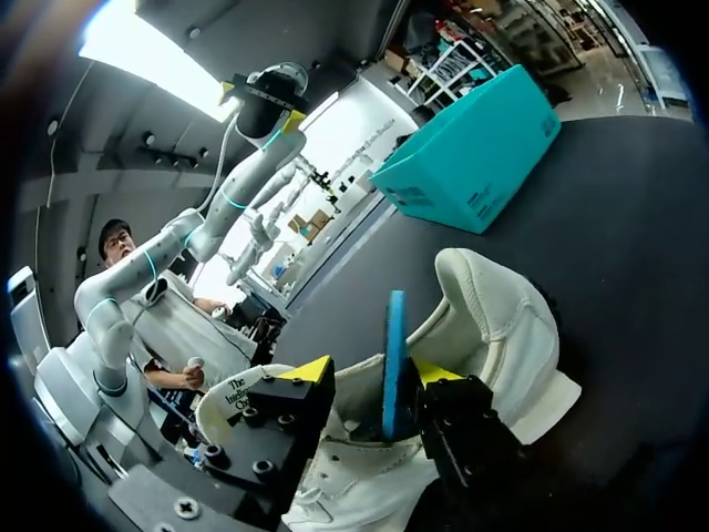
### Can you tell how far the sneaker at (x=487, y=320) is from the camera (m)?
I'd estimate 0.09 m.

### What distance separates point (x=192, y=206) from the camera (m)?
I'd say 3.78 m.

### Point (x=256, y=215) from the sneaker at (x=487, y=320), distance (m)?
1.49 m or so.

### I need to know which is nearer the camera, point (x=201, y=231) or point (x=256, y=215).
It's point (x=201, y=231).

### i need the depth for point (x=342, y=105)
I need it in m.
Roughly 3.92 m from the viewpoint.

